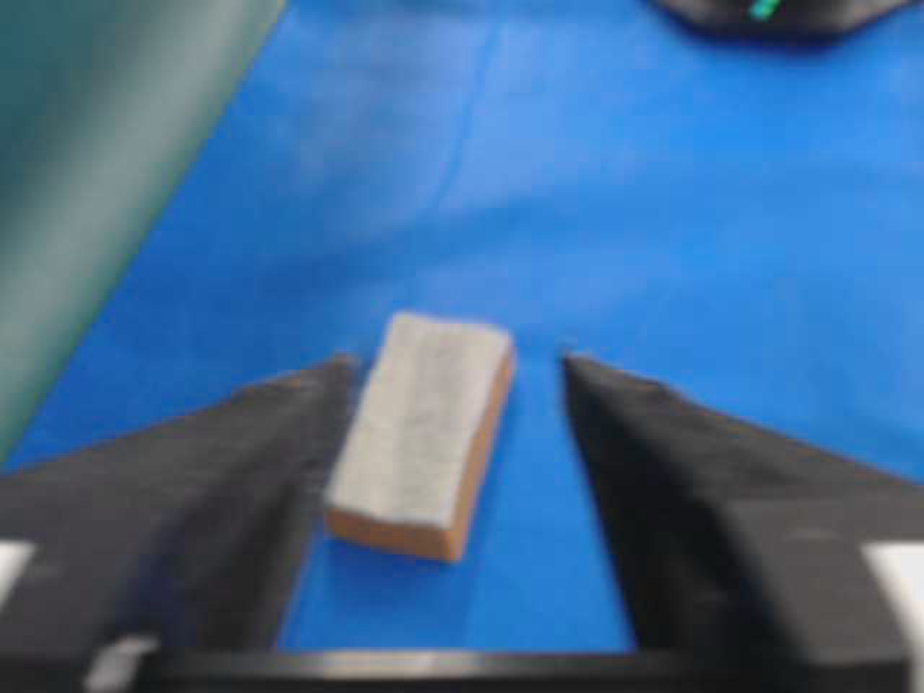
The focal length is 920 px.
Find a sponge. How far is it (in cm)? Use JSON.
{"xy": [402, 494], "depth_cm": 34.3}
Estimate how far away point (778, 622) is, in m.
0.087
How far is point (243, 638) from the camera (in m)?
0.123
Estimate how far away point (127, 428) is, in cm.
42.6
